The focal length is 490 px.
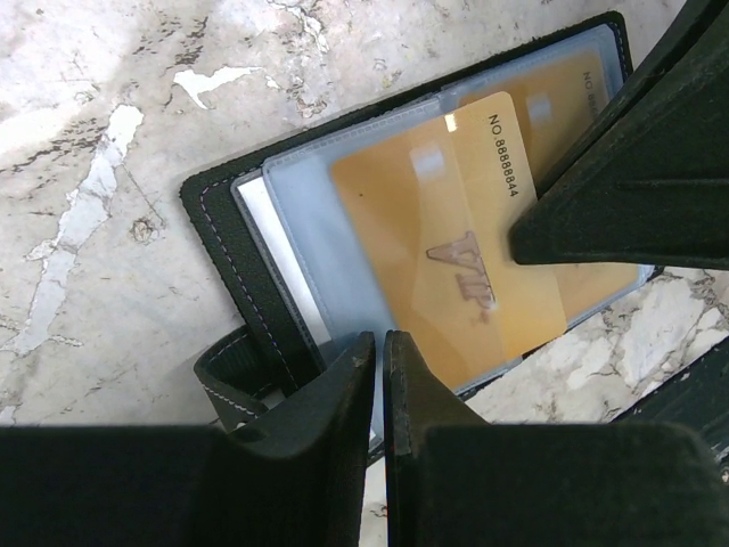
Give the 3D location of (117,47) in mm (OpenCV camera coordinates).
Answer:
(-56, -52, 118)

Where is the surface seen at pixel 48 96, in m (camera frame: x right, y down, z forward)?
(-0.070, -0.039, 0.115)

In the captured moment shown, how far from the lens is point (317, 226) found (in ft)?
0.445

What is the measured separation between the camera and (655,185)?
0.121 m

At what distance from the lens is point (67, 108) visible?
11.7cm

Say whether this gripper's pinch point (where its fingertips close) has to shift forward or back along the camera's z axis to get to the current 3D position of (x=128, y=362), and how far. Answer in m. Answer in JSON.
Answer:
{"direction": "back", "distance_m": 0.018}

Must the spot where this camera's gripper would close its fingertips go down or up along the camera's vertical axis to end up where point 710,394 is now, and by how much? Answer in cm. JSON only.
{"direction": "down", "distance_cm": 4.3}

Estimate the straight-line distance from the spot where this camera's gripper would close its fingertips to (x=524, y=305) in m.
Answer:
0.051

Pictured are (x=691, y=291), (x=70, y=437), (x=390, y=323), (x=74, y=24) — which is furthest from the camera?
(x=691, y=291)

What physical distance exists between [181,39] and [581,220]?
0.372ft

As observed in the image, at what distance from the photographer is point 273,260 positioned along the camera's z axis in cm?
13.4

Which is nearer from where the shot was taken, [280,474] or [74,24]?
[280,474]

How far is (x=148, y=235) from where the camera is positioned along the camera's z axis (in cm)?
12.8

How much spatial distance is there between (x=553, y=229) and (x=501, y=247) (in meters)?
0.019

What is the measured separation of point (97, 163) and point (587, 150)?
12.4 centimetres

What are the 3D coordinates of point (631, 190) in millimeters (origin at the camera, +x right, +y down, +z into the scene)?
(71, -22, 126)

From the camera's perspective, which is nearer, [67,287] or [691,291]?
[67,287]

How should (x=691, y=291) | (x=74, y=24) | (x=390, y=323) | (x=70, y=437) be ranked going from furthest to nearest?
(x=691, y=291) > (x=390, y=323) > (x=74, y=24) > (x=70, y=437)

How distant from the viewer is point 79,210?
12.1 cm

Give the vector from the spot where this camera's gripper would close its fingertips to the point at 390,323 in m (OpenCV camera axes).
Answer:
(0.003, -0.005, 0.000)

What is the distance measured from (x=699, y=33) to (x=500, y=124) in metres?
0.054

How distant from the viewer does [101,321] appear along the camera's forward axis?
0.127 metres

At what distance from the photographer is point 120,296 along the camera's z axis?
0.128m

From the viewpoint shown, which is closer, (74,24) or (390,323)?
(74,24)

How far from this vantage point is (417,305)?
0.150 metres

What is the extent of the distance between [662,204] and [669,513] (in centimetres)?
11.8

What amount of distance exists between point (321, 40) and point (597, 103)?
9.4 centimetres
